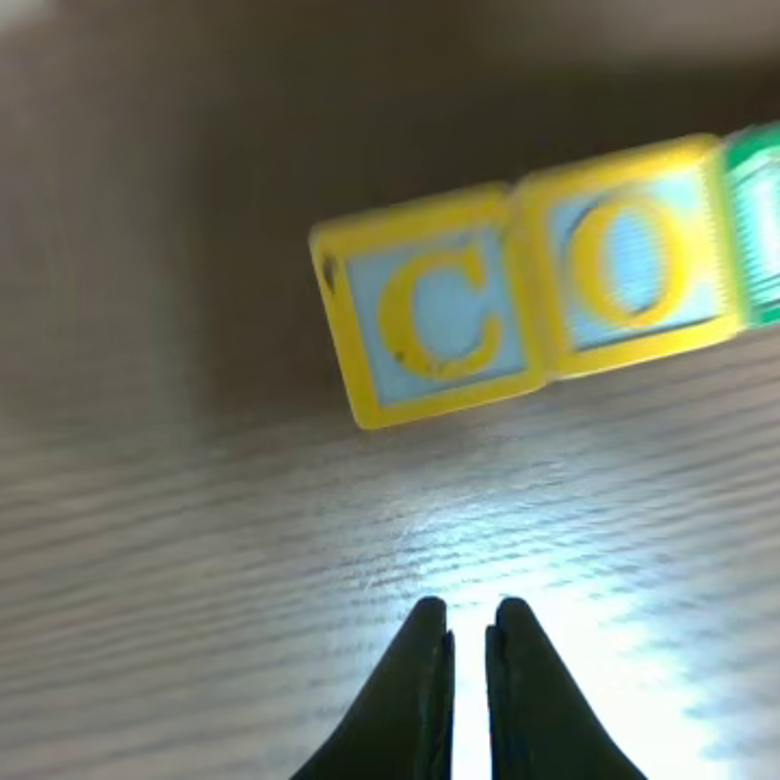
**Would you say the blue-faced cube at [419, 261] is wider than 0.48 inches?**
yes

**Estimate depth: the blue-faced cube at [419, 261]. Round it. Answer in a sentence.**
The picture puts the blue-faced cube at [419, 261] at a depth of 4 inches.

